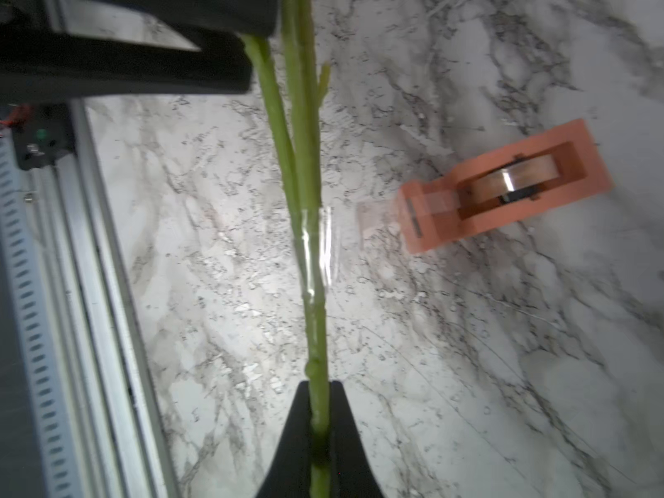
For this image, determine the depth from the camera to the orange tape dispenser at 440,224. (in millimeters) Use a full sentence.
Looking through the camera, the orange tape dispenser at 440,224 is about 184 millimeters away.
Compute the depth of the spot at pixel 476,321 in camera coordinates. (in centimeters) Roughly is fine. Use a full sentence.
The distance between the lens and the spot at pixel 476,321 is 23 centimeters.
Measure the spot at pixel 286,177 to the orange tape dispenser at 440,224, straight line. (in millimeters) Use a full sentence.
The spot at pixel 286,177 and the orange tape dispenser at 440,224 sit about 128 millimeters from each other.
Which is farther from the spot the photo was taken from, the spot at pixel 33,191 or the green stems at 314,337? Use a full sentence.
From the camera's viewpoint, the farther of the spot at pixel 33,191 and the green stems at 314,337 is the spot at pixel 33,191.
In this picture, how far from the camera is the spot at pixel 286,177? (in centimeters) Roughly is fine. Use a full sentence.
The camera sees the spot at pixel 286,177 at a depth of 9 centimeters.
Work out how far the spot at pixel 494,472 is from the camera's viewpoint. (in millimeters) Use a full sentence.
In camera coordinates, the spot at pixel 494,472 has a depth of 221 millimeters.
